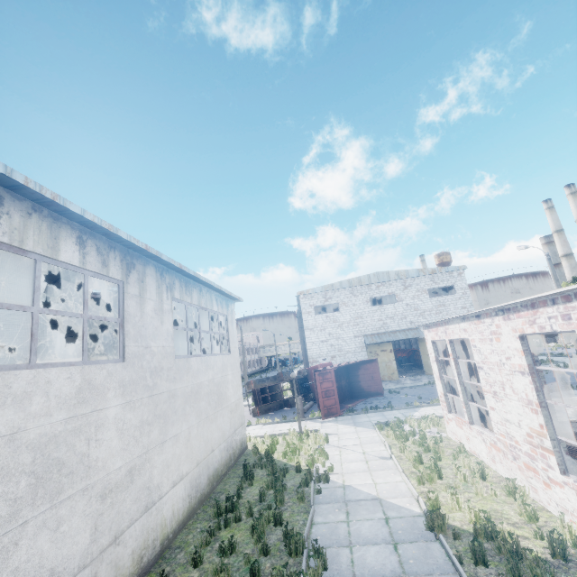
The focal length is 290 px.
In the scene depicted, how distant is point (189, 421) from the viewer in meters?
9.81

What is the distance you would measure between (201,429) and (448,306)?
2979 centimetres

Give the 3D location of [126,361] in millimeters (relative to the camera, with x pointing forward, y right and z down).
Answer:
(7238, -4060, 1843)

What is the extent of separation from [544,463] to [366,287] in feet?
87.9

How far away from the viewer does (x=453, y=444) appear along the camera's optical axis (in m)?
12.1

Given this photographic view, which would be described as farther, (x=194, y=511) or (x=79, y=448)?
(x=194, y=511)

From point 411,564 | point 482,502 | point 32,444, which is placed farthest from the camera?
point 482,502

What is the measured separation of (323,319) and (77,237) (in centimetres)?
2858

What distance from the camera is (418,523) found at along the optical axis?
23.9 feet

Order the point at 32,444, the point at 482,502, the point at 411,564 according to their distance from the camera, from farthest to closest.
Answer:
1. the point at 482,502
2. the point at 411,564
3. the point at 32,444

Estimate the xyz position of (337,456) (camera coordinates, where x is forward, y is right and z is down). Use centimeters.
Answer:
(1241, 211, 723)

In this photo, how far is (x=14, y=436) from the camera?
14.8 feet

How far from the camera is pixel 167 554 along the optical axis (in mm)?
7398

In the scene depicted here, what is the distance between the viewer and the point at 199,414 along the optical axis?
10.6 metres

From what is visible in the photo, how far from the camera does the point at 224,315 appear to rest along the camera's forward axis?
15.1 m

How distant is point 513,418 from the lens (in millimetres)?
7934

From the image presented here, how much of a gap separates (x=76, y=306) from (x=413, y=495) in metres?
17.7

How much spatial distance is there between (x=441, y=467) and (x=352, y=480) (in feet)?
10.4

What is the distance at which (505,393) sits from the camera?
812 cm

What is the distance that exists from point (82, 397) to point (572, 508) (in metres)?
10.7

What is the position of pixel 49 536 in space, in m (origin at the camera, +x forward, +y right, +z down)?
(4.77, -3.96, 4.11)

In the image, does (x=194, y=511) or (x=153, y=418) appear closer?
(x=153, y=418)

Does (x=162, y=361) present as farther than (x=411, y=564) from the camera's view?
Yes
